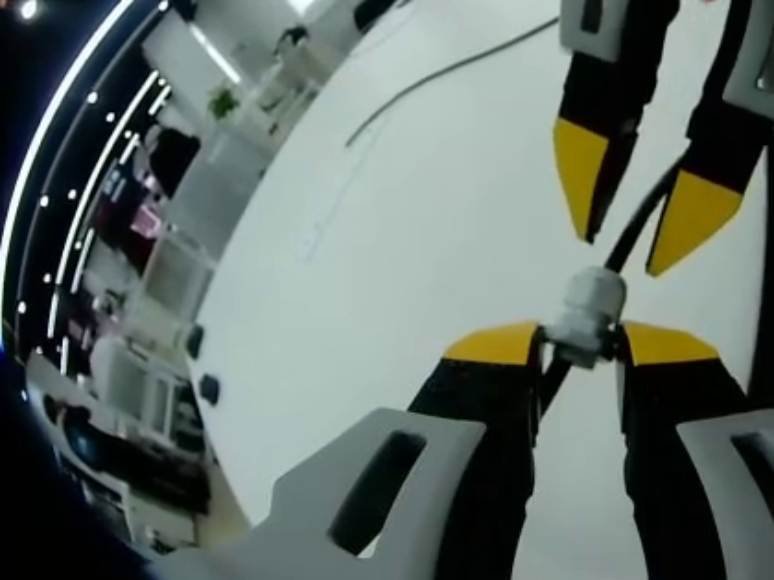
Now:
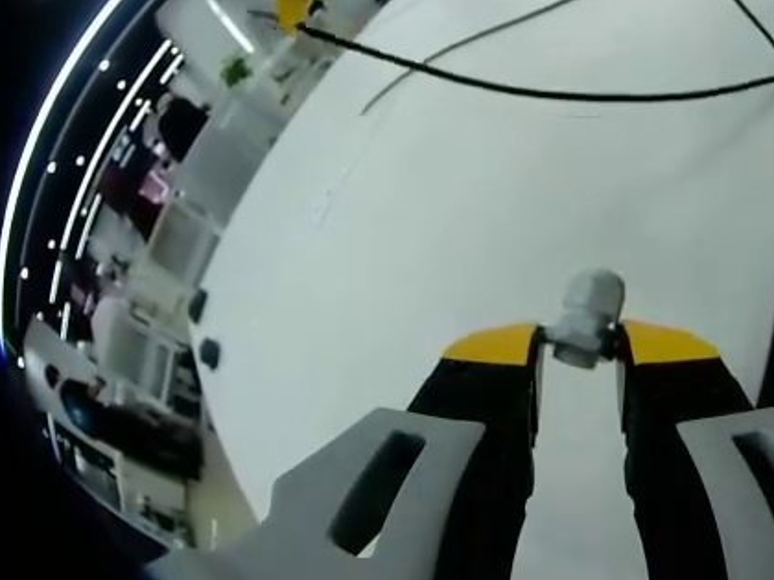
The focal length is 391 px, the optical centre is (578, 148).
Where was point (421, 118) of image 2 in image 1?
[406, 147]
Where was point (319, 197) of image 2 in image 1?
[310, 229]
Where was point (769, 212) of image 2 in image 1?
[752, 226]
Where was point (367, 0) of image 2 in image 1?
[350, 29]
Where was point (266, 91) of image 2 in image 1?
[254, 122]
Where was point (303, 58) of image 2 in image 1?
[289, 87]
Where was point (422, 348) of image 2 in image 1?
[419, 375]
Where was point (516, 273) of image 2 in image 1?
[506, 298]
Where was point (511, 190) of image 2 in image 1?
[497, 216]
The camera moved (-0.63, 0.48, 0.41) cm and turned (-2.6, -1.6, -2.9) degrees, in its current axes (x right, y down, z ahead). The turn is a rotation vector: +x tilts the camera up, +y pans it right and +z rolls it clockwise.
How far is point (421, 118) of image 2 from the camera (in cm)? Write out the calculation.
In image 1: (406, 147)
Lens distortion: too large to triangulate
Depth by eye ≈ 51.9 cm
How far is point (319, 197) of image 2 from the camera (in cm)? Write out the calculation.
In image 1: (310, 229)
Lens distortion: too large to triangulate
Depth by eye ≈ 52.5 cm
